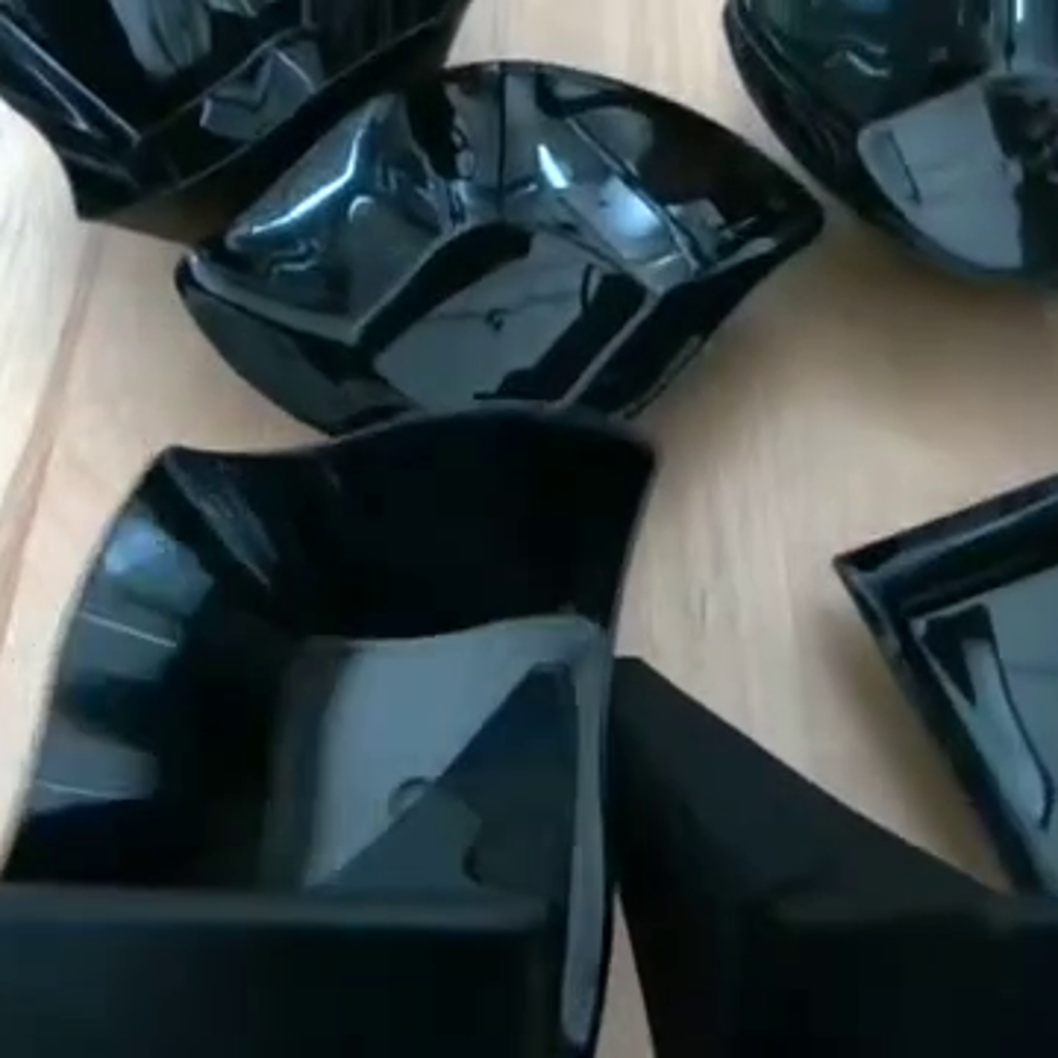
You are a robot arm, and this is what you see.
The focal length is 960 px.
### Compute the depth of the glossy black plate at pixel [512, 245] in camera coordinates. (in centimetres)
Around 15.9 centimetres.

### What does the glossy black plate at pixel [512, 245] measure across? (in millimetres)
Around 81 millimetres.

